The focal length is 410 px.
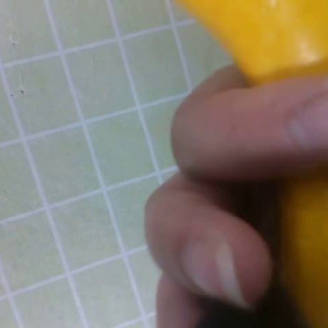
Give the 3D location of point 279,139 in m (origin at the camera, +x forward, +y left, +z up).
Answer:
(0.075, -0.021, 0.004)

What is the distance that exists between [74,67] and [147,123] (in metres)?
0.082

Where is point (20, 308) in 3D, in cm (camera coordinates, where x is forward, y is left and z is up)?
(34.7, 11.9, -12.0)

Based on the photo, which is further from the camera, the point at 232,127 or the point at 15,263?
the point at 15,263

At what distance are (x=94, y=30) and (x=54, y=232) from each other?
0.183m

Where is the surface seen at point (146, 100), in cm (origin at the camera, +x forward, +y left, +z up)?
(39.4, 1.7, 6.1)

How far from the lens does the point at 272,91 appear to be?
7.8cm

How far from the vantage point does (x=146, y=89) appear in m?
0.395

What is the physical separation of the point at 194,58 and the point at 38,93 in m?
0.151

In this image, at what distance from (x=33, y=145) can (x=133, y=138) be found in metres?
0.088

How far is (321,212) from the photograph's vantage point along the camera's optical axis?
8.4 cm

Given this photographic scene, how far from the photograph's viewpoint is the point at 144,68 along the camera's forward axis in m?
0.395

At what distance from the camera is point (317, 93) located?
7.1 centimetres

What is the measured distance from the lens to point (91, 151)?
0.371m

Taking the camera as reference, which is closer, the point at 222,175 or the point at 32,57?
the point at 222,175

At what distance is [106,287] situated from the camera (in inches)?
14.29

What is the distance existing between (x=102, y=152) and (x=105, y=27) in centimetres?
11.5

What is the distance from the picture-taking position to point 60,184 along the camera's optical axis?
0.360 meters

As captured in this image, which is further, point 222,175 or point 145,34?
point 145,34

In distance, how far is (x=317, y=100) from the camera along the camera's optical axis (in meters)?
0.071

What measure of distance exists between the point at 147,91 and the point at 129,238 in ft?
0.453
